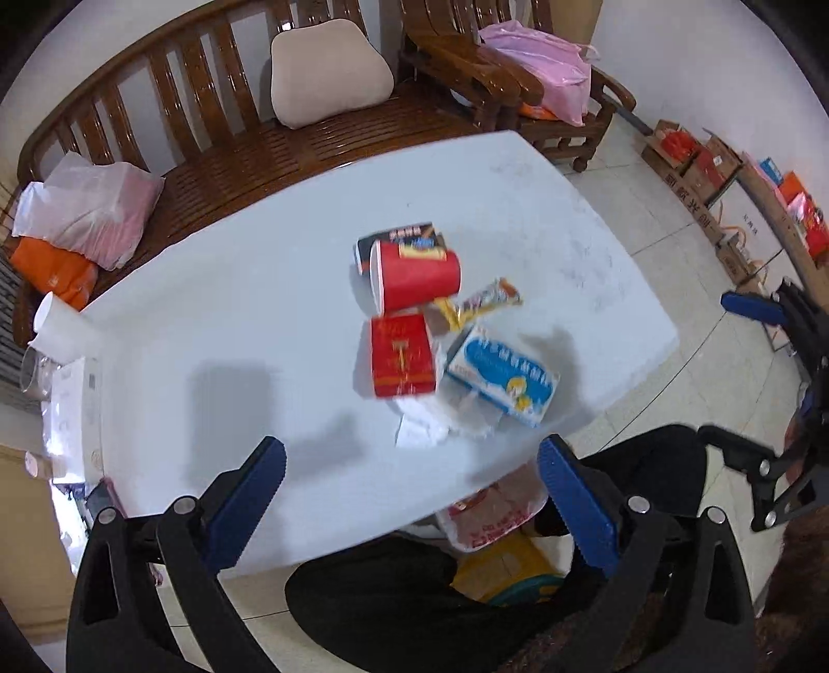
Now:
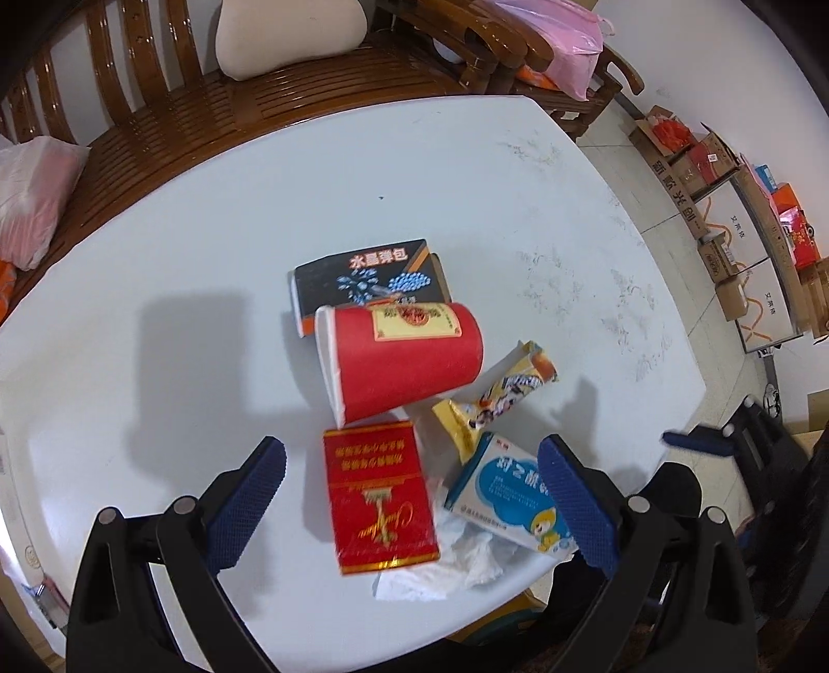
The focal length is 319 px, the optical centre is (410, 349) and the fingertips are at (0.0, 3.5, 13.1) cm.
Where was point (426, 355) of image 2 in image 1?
[428, 269]
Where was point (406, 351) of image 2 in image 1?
[416, 265]
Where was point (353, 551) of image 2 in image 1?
[382, 371]
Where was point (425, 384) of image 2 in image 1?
[427, 284]
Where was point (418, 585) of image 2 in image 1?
[425, 415]
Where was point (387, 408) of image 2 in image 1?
[409, 305]
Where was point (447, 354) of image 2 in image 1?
[439, 268]
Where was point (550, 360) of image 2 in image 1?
[513, 285]
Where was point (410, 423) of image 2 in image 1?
[422, 315]
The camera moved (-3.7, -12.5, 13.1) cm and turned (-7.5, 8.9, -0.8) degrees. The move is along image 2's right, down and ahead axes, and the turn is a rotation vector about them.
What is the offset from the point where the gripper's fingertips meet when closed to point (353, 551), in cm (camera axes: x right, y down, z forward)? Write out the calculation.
Same point in image 1: (382, 371)
Lens distortion: too large to triangulate
Estimated depth ≈ 14.3 cm
Right of the camera ≈ -3.1 cm
Down from the camera ≈ 10.8 cm
From the fingertips = (right, down, depth) − fingertips = (-3.1, 10.8, 14.3) − (0.0, 3.5, 13.1) = (-3.1, 7.3, 1.2) cm
Would the fingertips close on that exact spot? no
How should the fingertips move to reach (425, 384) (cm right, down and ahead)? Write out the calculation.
Same point in image 1: (427, 284)
Lens distortion: small
Without the rotation = (427, 284) rotated by (7.5, -8.9, 0.8) degrees = (378, 239)
Shift in y = 239 − 384 = -145 px
Pixels from centre = 239 − 349 = -110 px
Depth = (focal length × move down − pixels from centre × move ahead) / shift = (319 × (-12.5) − (-110) × 13.1) / (-145) = (-3987.5 − (-1441)) / (-145) = -2546.5 / (-145) = 17.6 cm
Right of the camera = (x − centre x) × depth / focal length = (425 − 410) × 17.6 / 319 = 0.8 cm
Down from the camera = (y − centre y) × depth / focal length = (384 − 349) × 17.6 / 319 = 1.9 cm
From the fingertips = (right, down, depth) − fingertips = (0.8, 1.9, 17.6) − (0.0, 3.5, 13.1) = (0.8, -1.6, 4.5) cm
Would the fingertips close on that exact spot? no
